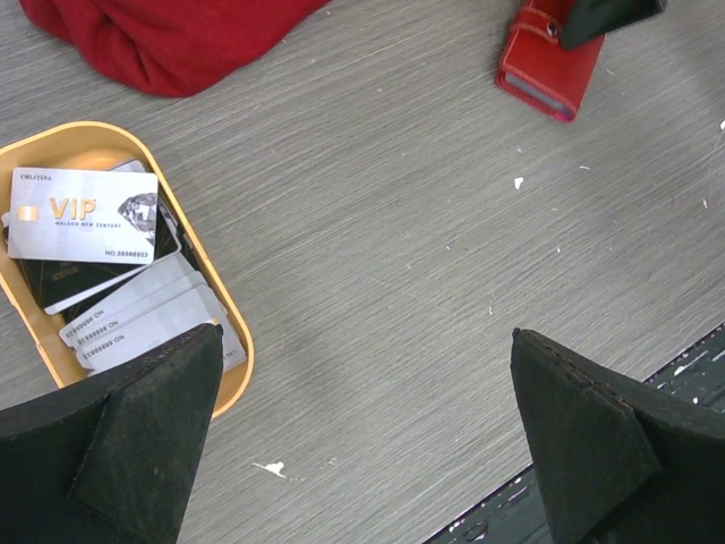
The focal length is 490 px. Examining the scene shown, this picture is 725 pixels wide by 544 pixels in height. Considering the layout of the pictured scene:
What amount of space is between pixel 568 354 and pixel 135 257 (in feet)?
0.832

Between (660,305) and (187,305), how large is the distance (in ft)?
1.223

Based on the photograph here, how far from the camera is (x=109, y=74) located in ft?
1.054

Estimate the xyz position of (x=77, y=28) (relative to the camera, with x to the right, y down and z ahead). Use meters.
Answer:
(-0.175, -0.149, 0.303)

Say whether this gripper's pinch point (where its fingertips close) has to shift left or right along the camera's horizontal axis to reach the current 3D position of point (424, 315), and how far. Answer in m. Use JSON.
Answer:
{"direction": "right", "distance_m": 0.044}

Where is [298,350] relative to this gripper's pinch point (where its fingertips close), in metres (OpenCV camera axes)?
(-0.045, 0.035, 0.186)

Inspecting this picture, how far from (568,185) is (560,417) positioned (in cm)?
33.1

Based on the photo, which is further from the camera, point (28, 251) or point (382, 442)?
point (382, 442)

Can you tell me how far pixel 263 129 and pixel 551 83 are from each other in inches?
8.93

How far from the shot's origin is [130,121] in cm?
33.1

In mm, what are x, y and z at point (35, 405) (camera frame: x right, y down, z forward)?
(-56, 23, 84)

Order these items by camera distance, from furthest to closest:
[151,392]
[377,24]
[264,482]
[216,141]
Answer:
[377,24]
[216,141]
[264,482]
[151,392]

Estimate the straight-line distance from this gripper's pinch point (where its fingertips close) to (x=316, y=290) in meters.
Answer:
0.197

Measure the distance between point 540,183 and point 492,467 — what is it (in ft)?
0.734

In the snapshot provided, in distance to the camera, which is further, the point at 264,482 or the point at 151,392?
the point at 264,482

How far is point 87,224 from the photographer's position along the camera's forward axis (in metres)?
0.289

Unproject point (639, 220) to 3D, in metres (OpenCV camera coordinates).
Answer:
(0.235, -0.044, 0.408)

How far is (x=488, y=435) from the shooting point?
0.357 m

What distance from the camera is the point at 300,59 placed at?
363 millimetres

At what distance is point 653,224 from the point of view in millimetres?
411

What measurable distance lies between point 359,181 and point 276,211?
0.064 m

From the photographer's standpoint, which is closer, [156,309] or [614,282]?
[156,309]

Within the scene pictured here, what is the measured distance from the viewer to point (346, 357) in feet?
1.122

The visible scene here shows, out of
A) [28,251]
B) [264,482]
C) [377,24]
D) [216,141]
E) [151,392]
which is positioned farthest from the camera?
[377,24]

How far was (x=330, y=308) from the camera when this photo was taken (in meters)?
0.344

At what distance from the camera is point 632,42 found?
431mm

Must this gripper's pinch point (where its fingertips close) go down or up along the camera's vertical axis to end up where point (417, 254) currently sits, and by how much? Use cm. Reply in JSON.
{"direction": "up", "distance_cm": 3.2}
